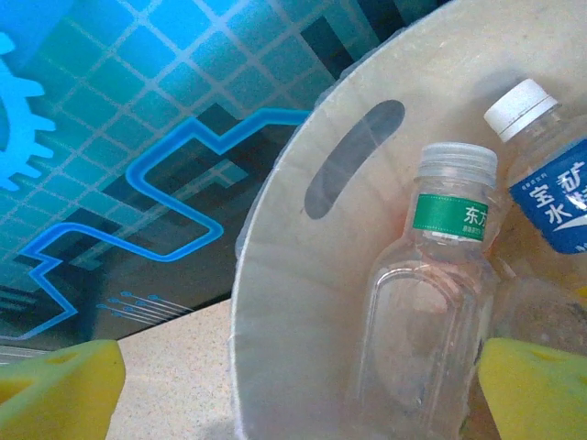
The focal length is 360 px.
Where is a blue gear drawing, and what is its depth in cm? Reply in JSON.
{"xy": [15, 89], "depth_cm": 27.2}
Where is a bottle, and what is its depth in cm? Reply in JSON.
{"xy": [433, 283], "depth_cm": 17.7}
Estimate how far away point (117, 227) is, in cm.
43.2
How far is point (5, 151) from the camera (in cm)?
32.2
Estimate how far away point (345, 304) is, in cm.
24.2
